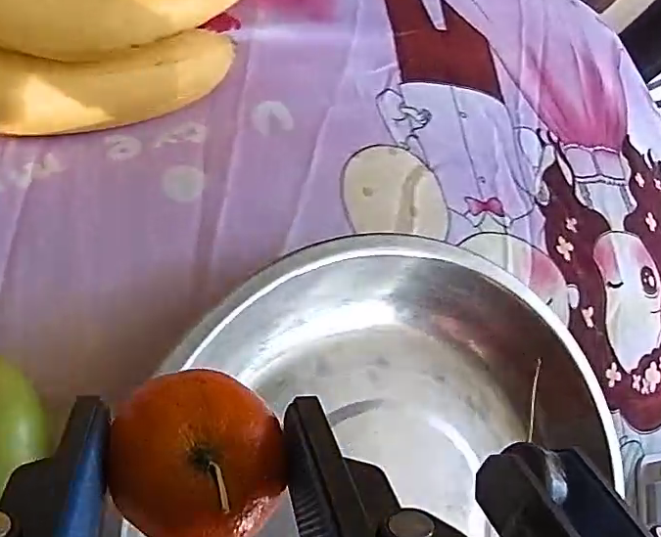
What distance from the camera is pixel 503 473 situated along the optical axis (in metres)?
0.159

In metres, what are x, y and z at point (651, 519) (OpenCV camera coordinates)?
(0.199, 0.144, 0.299)

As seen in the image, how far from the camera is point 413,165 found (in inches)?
11.66

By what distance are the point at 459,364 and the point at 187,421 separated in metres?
0.185

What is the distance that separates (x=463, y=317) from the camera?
26.3 cm

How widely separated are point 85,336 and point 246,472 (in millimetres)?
119

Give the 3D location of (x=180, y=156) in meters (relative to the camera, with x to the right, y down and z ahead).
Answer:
(-0.062, -0.047, 0.243)

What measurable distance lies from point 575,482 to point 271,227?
15.2 centimetres

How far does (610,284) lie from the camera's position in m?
0.332

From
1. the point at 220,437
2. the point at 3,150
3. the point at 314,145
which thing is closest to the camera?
the point at 220,437

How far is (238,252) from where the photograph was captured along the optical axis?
23.5 cm

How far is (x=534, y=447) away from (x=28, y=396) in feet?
0.521

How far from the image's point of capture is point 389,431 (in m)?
0.244

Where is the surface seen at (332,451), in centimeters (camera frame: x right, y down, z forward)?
(0.1, 3.2, 10.2)

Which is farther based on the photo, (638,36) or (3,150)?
(638,36)

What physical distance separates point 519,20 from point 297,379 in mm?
322

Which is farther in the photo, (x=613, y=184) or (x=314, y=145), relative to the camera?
(x=613, y=184)

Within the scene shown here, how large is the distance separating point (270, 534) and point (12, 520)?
15.2cm

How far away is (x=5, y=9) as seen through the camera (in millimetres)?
172

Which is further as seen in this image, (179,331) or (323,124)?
(323,124)

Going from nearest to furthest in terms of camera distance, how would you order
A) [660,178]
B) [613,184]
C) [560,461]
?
[560,461] → [613,184] → [660,178]

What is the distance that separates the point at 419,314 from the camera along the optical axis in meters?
0.260

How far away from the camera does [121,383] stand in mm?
200
